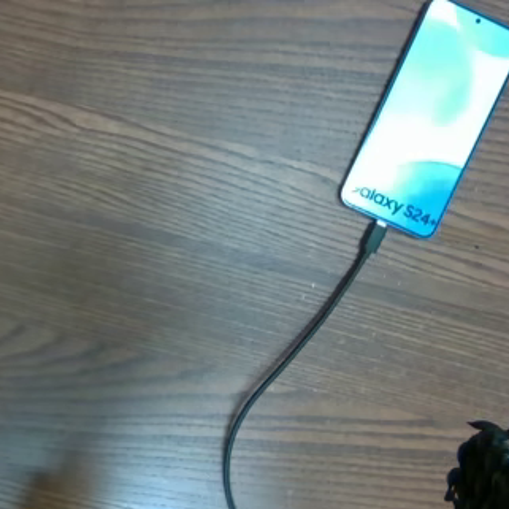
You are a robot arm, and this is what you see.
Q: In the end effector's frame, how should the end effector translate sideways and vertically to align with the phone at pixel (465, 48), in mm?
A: right by 201 / up by 65
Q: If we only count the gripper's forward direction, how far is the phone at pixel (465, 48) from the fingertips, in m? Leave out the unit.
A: 0.325
